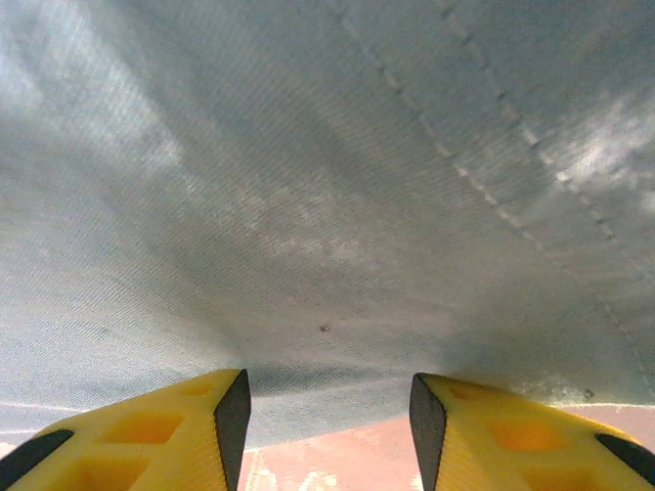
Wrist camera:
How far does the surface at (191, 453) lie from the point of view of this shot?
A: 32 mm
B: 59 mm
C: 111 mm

B

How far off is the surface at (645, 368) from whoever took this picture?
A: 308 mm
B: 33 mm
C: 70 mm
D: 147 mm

C

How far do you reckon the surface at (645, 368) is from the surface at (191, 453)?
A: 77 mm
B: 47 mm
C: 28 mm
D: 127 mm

A

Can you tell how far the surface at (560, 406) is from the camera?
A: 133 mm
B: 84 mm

B

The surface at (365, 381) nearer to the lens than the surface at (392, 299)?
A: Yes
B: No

B

